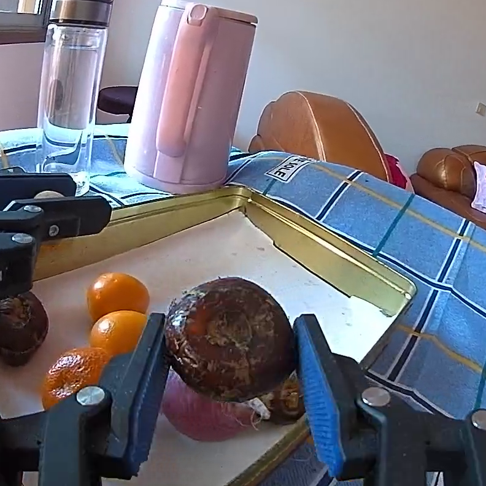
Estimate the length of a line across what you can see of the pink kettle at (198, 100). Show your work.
True size ≈ 12.5 cm
Edge pixels: (138, 88), (239, 109)
Size in the image = √((239 - 138)² + (109 - 88)²) = 103 px
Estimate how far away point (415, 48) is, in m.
2.169
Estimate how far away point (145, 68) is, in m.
0.424
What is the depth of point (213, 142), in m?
0.445
